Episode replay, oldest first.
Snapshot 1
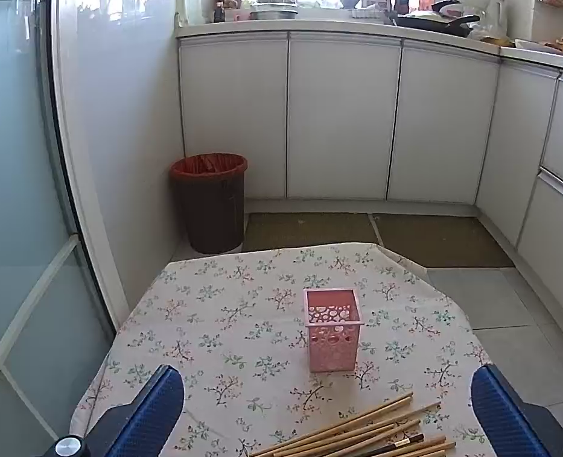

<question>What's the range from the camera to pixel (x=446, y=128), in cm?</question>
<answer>131.6 cm.</answer>
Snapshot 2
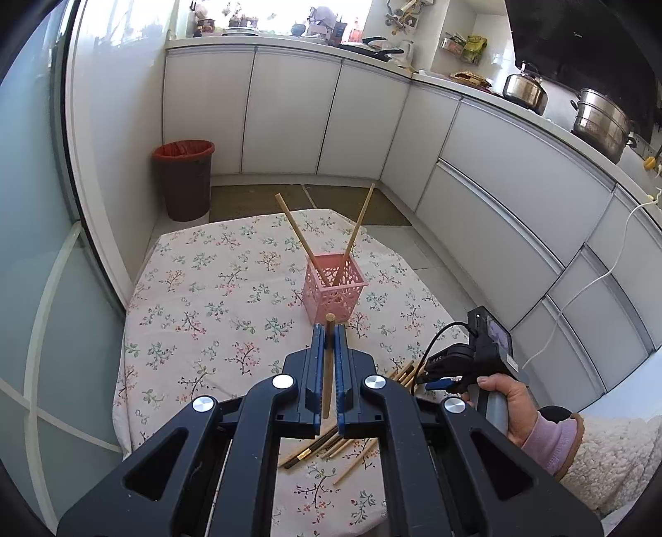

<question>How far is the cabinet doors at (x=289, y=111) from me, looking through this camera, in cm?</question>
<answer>101.8 cm.</answer>
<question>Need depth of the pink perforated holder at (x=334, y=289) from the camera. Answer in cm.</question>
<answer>36.0 cm.</answer>
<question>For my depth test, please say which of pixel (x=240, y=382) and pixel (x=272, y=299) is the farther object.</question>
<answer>Pixel (x=272, y=299).</answer>
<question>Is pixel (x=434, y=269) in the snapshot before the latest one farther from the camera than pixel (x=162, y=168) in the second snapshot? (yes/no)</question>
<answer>Yes.</answer>
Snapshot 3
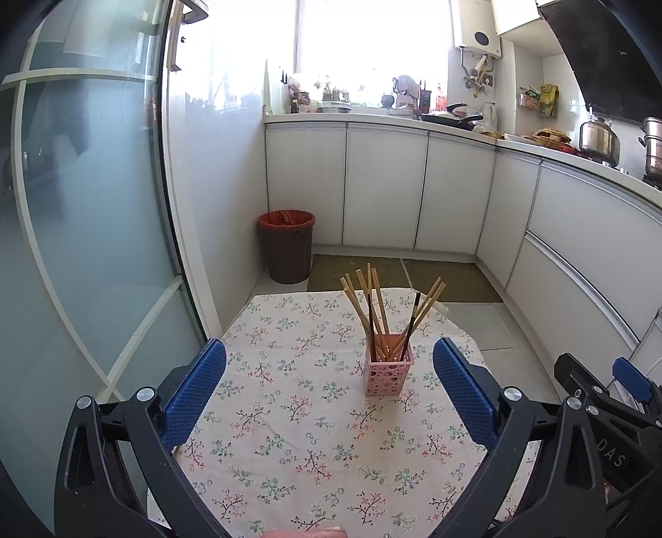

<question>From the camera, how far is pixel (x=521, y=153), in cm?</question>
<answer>83.4 cm.</answer>
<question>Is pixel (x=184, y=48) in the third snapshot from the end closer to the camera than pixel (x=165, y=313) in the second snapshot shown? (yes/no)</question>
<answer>No.</answer>
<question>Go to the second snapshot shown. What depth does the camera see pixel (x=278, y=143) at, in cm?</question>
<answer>112.2 cm.</answer>
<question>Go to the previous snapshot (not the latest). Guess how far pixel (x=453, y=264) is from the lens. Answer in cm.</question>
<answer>104.6 cm.</answer>
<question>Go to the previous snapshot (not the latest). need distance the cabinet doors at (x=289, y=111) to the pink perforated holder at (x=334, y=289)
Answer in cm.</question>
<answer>103.3 cm.</answer>
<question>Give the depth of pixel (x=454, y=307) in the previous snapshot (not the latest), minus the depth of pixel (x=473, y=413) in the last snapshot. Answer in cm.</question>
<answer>85.1 cm.</answer>
